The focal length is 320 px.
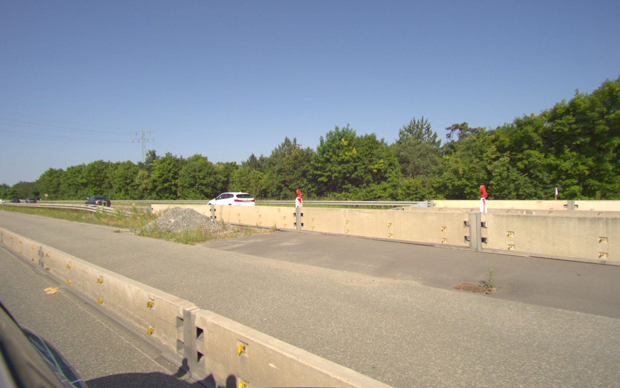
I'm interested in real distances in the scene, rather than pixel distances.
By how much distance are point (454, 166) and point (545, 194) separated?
6780 mm

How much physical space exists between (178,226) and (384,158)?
23.2m

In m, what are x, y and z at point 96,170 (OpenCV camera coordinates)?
(-49.58, -5.17, 76.56)

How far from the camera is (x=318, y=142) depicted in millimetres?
34179

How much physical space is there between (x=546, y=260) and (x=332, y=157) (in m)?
28.0

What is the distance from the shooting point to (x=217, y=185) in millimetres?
47541

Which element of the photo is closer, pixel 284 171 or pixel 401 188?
pixel 401 188

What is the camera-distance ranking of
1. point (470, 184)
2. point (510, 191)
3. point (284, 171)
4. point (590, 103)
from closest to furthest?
point (590, 103) → point (510, 191) → point (470, 184) → point (284, 171)

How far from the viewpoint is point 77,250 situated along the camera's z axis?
930 cm

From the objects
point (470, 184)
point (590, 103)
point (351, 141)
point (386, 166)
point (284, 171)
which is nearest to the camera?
point (590, 103)

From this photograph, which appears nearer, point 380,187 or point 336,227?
point 336,227

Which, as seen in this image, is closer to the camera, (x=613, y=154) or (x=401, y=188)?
(x=613, y=154)

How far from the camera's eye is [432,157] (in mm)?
36376

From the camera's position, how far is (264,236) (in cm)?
1077

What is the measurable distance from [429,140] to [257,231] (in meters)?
39.0

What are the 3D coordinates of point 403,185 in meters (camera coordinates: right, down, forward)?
(9.25, -0.67, 30.27)

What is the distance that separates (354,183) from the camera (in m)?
32.4

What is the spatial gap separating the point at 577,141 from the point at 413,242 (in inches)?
854

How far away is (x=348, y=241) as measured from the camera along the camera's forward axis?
9.32m

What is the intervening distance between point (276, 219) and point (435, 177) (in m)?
22.9

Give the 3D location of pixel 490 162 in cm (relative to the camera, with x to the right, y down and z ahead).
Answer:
(1738, -274, 3021)

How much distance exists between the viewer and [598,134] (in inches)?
1005

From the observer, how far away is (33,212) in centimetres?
3270
